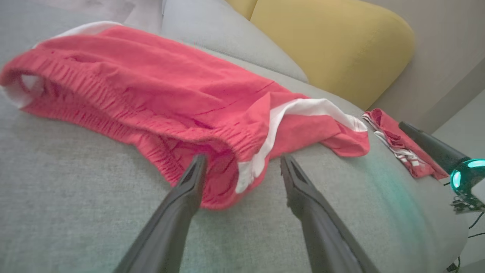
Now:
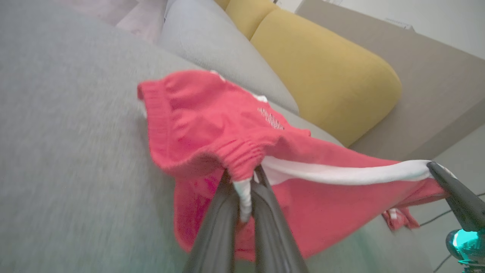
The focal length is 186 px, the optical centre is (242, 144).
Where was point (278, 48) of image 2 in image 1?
[279, 21]
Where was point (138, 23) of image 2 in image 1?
[138, 24]
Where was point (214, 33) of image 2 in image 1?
[212, 16]
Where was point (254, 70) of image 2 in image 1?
[257, 45]
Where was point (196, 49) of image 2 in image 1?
[196, 33]
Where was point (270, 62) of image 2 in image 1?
[273, 38]
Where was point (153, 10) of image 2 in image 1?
[150, 9]
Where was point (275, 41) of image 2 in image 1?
[275, 15]
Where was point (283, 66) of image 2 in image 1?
[287, 39]
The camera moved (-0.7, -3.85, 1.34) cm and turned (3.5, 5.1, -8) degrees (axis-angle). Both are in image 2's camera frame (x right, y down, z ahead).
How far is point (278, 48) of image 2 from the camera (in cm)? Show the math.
Same point in image 1: (279, 21)
Lens distortion: small
With the camera's turn undone = (279, 21) rotated by (-3.5, -5.1, 8) degrees = (276, 43)
Shift in y = 43 - 48 = -5 px, too small to triangulate
Depth ~ 113.6 cm
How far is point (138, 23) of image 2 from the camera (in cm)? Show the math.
Same point in image 1: (138, 24)
Lens distortion: small
With the camera's turn undone = (138, 24) rotated by (-3.5, -5.1, 8) degrees = (137, 20)
Shift in y = 20 - 23 = -3 px, too small to triangulate
Depth ~ 132.3 cm
